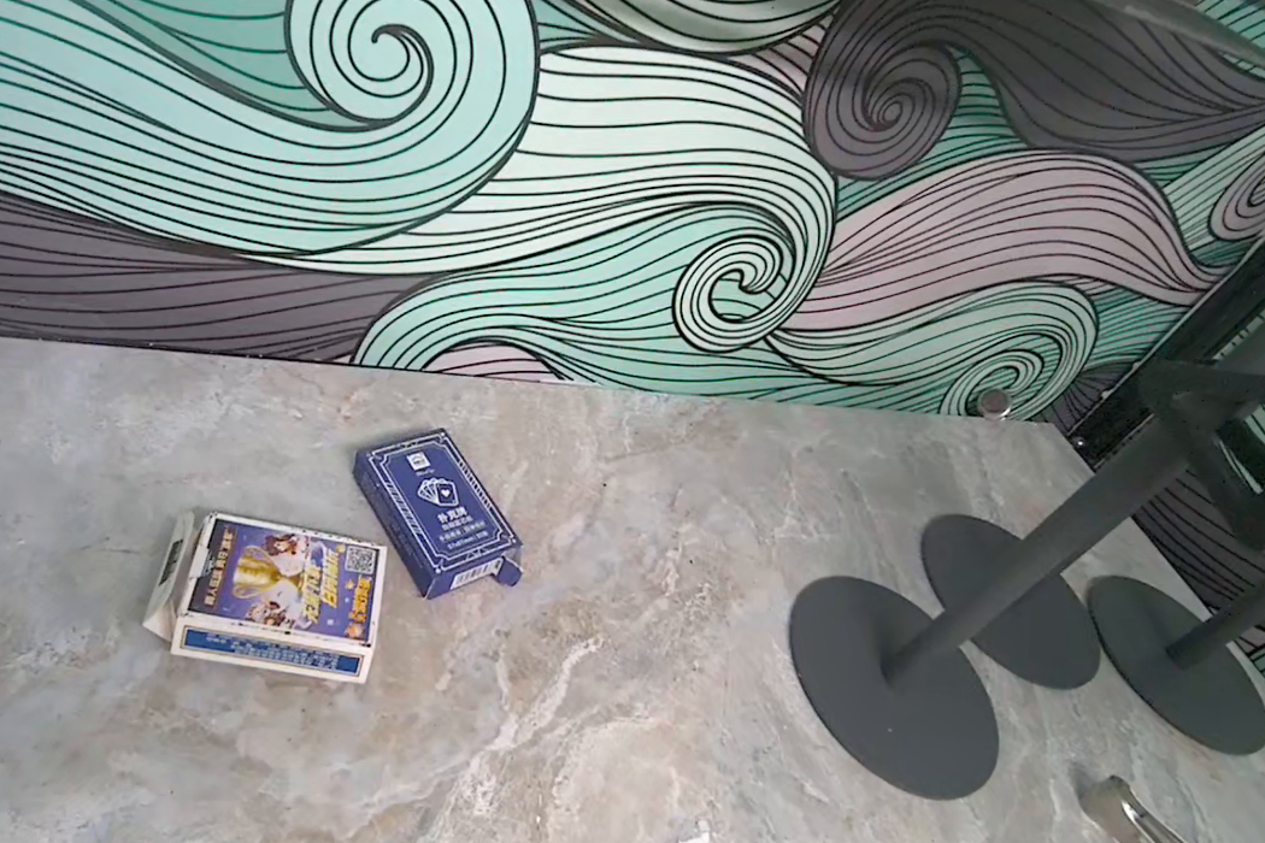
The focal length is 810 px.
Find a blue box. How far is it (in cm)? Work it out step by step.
Pixel: (448, 528)
Opposite edges: (399, 441), (476, 578)
Size in pixels = √((476 − 399)² + (578 − 441)²) = 157 px
Physical size ≈ 9.2 cm
Depth = focal length × physical size / size in pixels = 810 × 9.2 / 157 = 47.5 cm
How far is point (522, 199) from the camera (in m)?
0.52
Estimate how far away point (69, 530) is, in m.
0.40
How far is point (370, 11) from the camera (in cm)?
42.6
